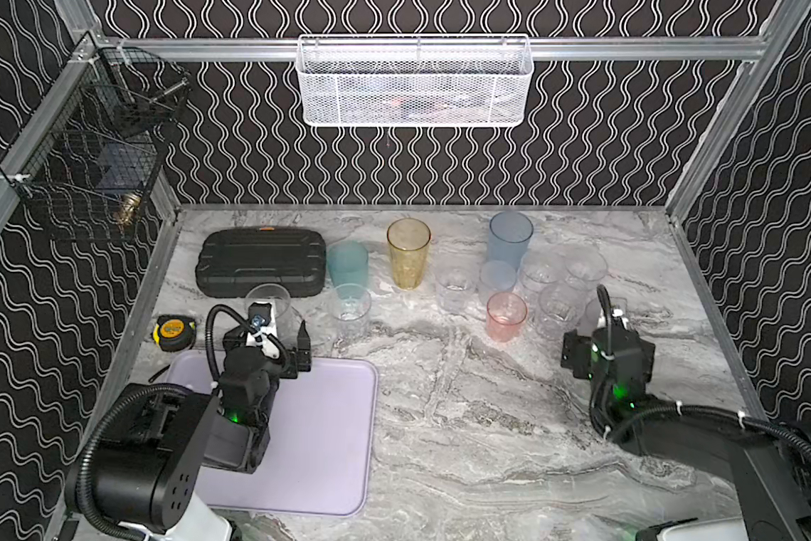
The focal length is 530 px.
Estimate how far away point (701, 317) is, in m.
1.049
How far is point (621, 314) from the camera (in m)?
0.807
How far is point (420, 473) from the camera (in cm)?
85.9
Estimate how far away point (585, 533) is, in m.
0.803
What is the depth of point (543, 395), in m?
0.942
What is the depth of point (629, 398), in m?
0.727
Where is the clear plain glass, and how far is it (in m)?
(457, 279), 1.075 m
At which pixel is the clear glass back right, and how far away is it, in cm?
(585, 265), 107.0 cm
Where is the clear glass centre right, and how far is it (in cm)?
(543, 277), 108.5 cm
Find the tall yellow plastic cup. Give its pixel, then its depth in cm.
(409, 248), 97.5 cm
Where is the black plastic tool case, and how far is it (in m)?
(292, 263), 1.025 m
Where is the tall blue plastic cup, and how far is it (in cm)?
(510, 233), 98.3 cm
